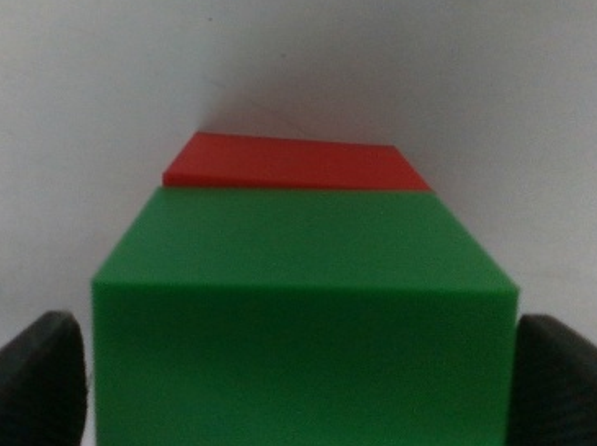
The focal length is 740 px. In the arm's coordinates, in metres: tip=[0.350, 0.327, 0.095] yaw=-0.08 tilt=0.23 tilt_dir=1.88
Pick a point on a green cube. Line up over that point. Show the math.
Green cube: at (300, 319)
Where the gripper would land: (293, 367)
Gap right in the picture ≈ 0.001 m
Gap up in the picture ≈ 0.013 m
Picture right, in the arm's axes = (cos(yaw), sin(yaw)) = (cos(-0.08), sin(-0.08)) = (0.997, -0.080)
Picture up, in the arm's axes = (-sin(yaw), cos(yaw)) = (0.080, 0.997)
Move = gap right × picture right + gap up × picture up = 0.001 × (0.997, -0.080) + 0.013 × (0.080, 0.997) = (0.002, 0.013) m
Target = tip + move = (0.350, 0.327) + (0.002, 0.013) = (0.352, 0.340) m
Length of the move = √(0.002² + 0.013²) = 0.013 m
Lined up before the move (within 0.02 m)? 0.013 < 0.02, so yes
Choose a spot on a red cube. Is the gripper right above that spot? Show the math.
Red cube: at (293, 162)
Where the gripper would land: (293, 367)
Gap right in the picture ≈ -0.002 m
Gap up in the picture ≈ 0.027 m
Picture right, in the arm's axes = (cos(yaw), sin(yaw)) = (cos(-0.08), sin(-0.08)) = (0.997, -0.080)
Picture up, in the arm's axes = (-sin(yaw), cos(yaw)) = (0.080, 0.997)
Move = gap right × picture right + gap up × picture up = -0.002 × (0.997, -0.080) + 0.027 × (0.080, 0.997) = (0.000, 0.027) m
Target = tip + move = (0.350, 0.327) + (0.000, 0.027) = (0.350, 0.354) m
Length of the move = √(0.000² + 0.027²) = 0.027 m
Lined up (within 0.02 m)? 0.027 ≥ 0.02, so no
